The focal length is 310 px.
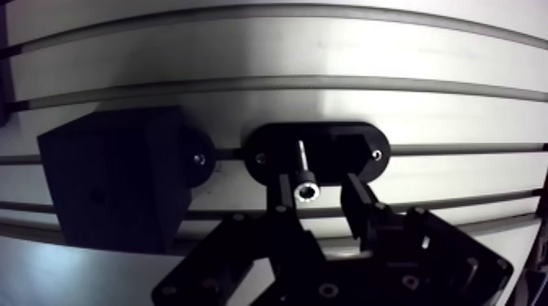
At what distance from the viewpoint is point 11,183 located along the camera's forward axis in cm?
23.6

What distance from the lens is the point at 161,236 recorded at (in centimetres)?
16.7

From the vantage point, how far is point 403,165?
0.737 ft

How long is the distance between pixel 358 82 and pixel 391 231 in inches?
5.18

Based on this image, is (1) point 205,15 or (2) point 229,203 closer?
(1) point 205,15

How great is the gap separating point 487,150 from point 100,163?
11.63 inches

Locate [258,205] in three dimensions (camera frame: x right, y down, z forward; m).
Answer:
(-0.003, 0.038, 0.236)

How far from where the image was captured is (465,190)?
231 mm

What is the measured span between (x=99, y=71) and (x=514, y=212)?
0.403m

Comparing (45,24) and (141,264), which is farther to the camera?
(141,264)

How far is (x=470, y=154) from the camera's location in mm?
222

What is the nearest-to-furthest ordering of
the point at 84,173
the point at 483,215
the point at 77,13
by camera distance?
the point at 84,173
the point at 77,13
the point at 483,215

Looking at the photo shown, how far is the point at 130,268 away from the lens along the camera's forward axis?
0.820 feet

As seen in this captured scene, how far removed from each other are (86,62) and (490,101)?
1.059ft

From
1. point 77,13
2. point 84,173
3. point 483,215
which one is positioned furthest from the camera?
point 483,215

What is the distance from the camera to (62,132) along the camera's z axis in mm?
159

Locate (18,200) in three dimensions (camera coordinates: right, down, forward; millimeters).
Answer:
(-245, 45, 242)

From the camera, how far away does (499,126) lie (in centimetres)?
21.3

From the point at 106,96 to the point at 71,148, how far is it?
7.7 centimetres

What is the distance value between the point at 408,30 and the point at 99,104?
0.234 metres

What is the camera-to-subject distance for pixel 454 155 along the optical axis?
22.2 centimetres

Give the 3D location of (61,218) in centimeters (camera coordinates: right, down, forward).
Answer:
(-12.7, 4.0, 16.6)

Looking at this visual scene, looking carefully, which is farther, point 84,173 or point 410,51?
point 410,51
